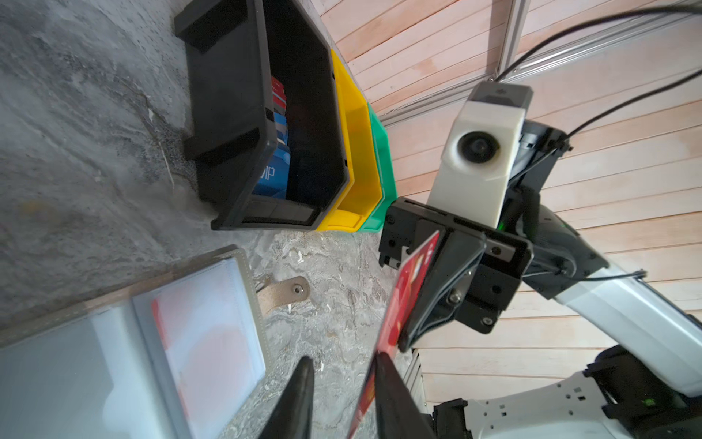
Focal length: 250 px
<question>Need to align with the black bin at (227,95): what's my horizontal and vertical correction? Answer in a sentence.</question>
<answer>Lining up the fingers on the black bin at (227,95) means moving them 7.7 centimeters to the left and 8.7 centimeters up.</answer>
<question>What distance along the pointing axis separates the jaws from the black bin at (227,95)? Answer in a sentence.</question>
<answer>Along the gripper's pointing direction, the black bin at (227,95) lies ahead of the fingertips by 12.8 centimeters.</answer>
